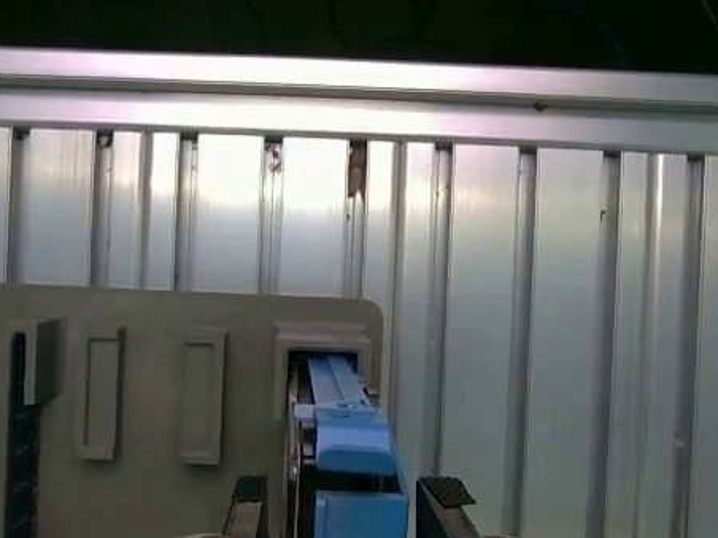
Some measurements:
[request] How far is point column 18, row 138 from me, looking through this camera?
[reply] About 28.6 cm
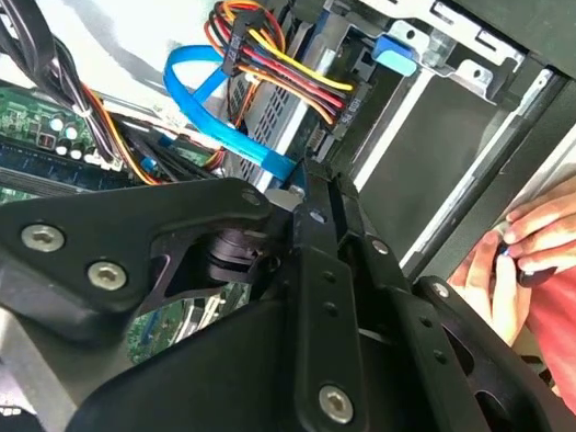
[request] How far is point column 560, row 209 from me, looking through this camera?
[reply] About 40.2 cm
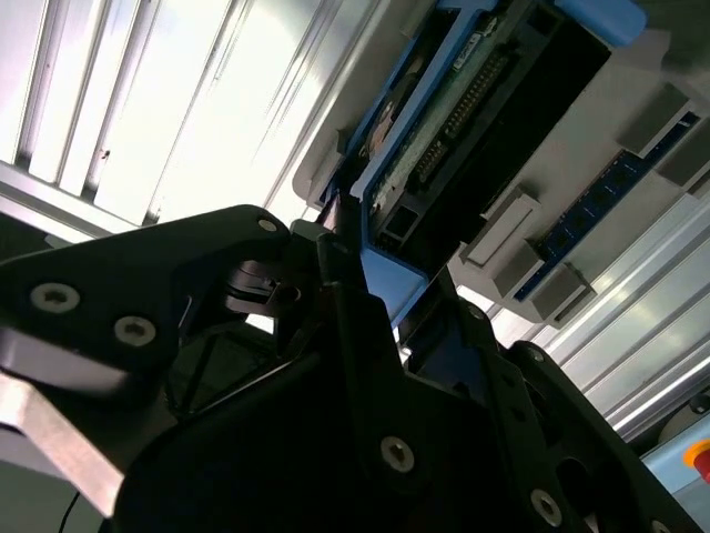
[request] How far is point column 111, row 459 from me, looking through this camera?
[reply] About 6.0 cm
